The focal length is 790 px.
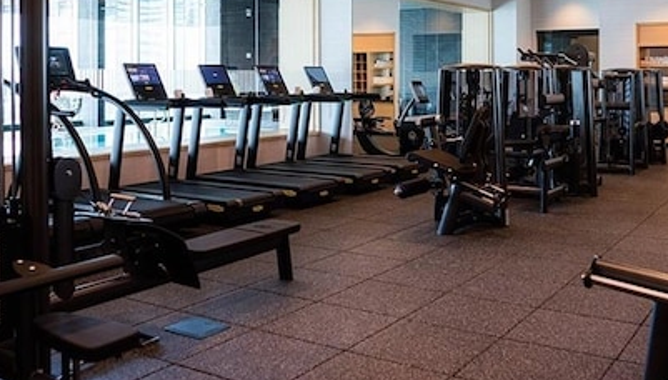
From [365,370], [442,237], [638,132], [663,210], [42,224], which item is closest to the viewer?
[42,224]

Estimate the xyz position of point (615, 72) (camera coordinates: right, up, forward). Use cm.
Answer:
(379, 158, 1061)

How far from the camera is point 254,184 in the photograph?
24.6ft

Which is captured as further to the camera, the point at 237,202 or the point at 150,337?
the point at 237,202

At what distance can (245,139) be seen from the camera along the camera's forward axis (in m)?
8.52

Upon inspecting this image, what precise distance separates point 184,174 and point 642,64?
955cm

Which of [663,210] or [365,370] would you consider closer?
[365,370]

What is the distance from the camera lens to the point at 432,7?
14.8m

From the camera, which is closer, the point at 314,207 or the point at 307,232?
the point at 307,232

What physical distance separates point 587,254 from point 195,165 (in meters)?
4.00

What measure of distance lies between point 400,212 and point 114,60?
3.37 meters

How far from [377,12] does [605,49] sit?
16.2 ft

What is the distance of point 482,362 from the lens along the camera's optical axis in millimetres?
3440

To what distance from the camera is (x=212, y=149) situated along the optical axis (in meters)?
8.70

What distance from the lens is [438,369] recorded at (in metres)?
3.37

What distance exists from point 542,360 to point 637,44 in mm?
12155

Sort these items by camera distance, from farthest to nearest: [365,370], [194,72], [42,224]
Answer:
[194,72], [365,370], [42,224]

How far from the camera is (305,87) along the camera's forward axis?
10009 mm

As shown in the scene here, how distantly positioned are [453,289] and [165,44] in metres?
5.24

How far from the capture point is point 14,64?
311 centimetres

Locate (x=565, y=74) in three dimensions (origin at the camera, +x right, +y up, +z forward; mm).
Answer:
(2560, 1281, 8706)

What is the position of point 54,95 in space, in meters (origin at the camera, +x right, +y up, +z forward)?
(-2.15, 0.72, 6.07)

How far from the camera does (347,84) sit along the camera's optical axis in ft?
33.2
